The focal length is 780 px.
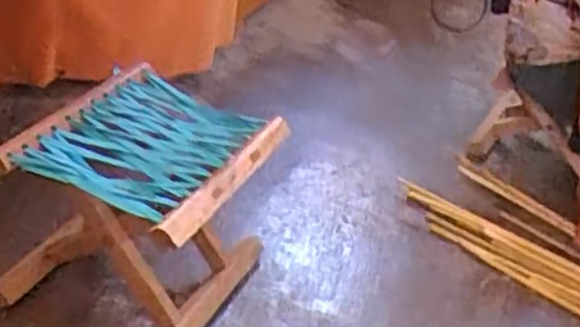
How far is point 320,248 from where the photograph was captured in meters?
1.174

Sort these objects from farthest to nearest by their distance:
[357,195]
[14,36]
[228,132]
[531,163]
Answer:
[531,163], [357,195], [14,36], [228,132]

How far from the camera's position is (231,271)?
3.492 ft

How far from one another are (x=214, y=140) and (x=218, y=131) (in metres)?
0.021

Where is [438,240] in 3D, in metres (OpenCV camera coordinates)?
(0.232, 0.120, 1.240)

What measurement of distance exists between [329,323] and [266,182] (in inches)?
11.02

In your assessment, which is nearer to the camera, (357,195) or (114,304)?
(114,304)

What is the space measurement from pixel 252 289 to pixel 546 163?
64.6 cm

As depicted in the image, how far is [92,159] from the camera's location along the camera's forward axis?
0.890 m

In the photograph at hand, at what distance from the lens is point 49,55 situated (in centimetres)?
118.3

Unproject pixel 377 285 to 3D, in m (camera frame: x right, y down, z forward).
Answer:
(0.126, 0.177, 1.147)

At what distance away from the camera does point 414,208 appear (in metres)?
1.295

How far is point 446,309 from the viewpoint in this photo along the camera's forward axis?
1.147 meters

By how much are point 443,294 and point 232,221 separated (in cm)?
32.9

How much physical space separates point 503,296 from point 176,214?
22.51 inches

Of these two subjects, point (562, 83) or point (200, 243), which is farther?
point (562, 83)

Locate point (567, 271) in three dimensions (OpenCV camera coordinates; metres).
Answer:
(0.419, 0.163, 1.206)

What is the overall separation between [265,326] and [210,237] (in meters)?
0.145

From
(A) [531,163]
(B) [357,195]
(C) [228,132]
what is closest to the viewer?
(C) [228,132]

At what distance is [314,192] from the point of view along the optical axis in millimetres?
1265

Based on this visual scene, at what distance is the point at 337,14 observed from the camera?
5.762ft

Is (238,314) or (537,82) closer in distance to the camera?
(238,314)

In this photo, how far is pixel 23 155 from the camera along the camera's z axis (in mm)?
845
